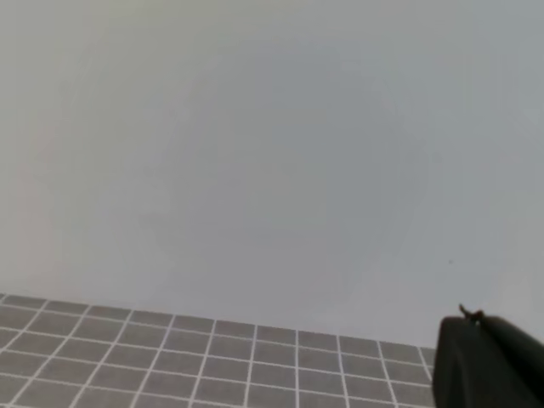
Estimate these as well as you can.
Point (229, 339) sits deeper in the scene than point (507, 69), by 3.2 in.
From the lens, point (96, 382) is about 19.0 in away.
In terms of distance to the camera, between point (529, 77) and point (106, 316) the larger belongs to point (106, 316).
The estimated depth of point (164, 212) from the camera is 22.5 in.
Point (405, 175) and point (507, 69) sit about 5.4 in from each other.
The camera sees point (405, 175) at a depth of 21.4 in.
